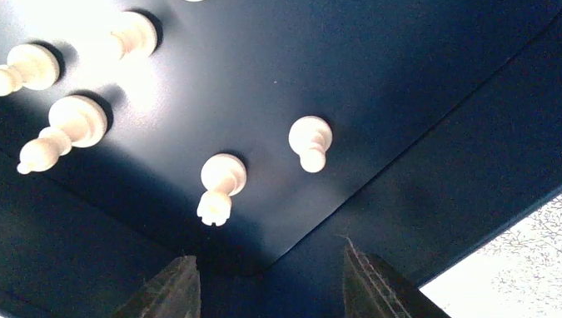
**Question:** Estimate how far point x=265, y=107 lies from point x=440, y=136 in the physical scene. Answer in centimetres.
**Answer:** Looks like 6.2 centimetres.

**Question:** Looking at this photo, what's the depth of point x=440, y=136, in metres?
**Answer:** Approximately 0.125 metres.

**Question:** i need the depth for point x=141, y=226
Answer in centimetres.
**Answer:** I'd estimate 15.7 centimetres.

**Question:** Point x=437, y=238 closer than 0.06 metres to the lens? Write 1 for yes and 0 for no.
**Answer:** 0

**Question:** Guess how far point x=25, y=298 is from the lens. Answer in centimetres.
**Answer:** 10.8 centimetres.

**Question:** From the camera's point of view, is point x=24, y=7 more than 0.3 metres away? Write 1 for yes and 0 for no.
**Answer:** 0

